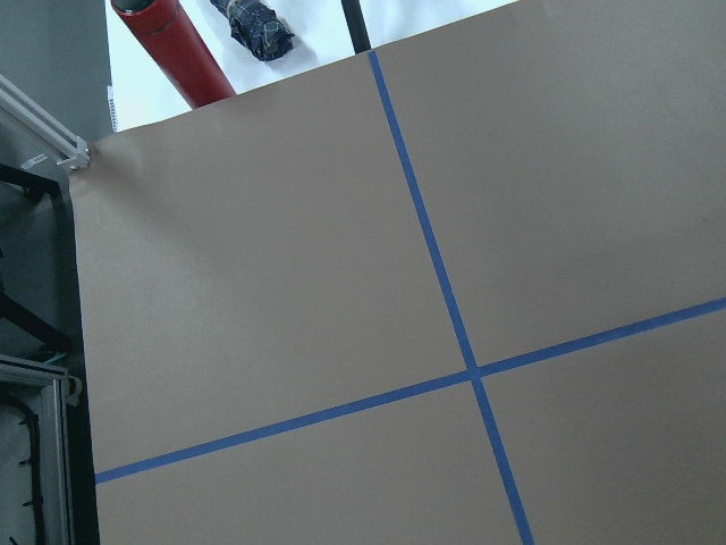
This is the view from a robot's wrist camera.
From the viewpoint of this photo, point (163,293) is 23 inches away.
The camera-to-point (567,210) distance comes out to 21 inches.
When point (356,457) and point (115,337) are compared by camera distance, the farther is point (115,337).
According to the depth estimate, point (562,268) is 20 inches from the camera.
